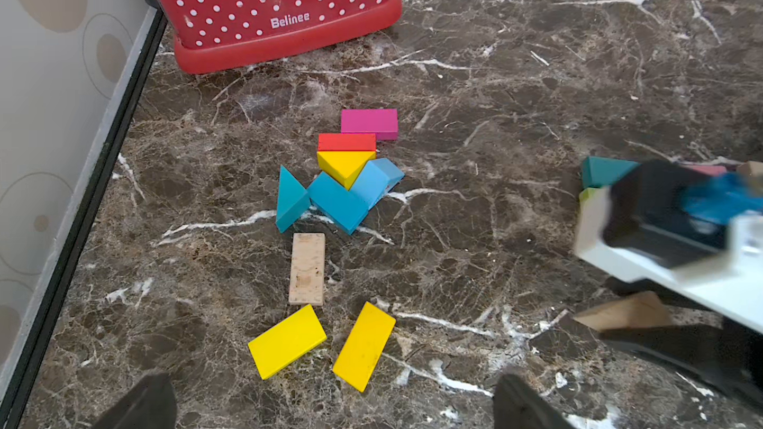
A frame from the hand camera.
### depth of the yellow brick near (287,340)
Approximately 0.295 m.

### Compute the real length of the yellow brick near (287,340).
Around 0.061 m, longest side.

